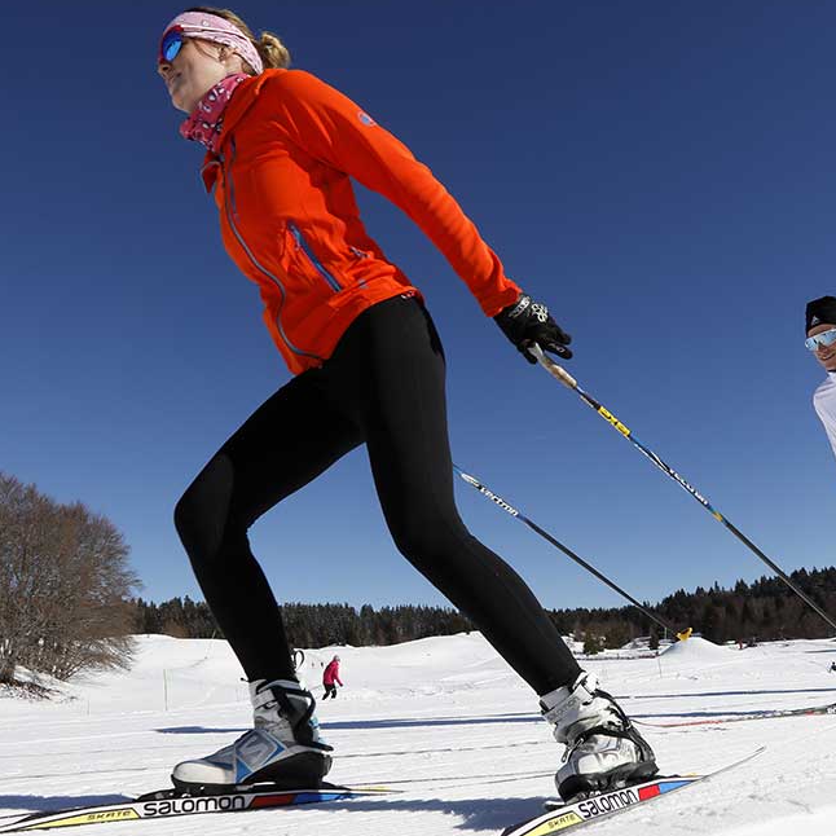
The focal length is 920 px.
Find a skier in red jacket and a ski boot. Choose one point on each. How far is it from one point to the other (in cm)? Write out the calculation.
Skier in red jacket: at (351, 394), depth ≈ 173.4 cm
Ski boot: at (264, 747), depth ≈ 180.4 cm
Offset in the image plane ≈ 71.1 cm
Depth offset = 180.4 - 173.4 = 7.0 cm
Distance = √(offset in the image plane² + depth offset²) = √(71.1² + 7.0²) = 71.4 cm
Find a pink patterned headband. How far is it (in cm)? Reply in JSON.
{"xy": [215, 35], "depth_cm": 192.5}
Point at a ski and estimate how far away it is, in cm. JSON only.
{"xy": [830, 711], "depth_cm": 298.2}
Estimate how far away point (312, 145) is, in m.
1.792
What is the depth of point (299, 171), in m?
1.784
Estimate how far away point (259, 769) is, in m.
1.786
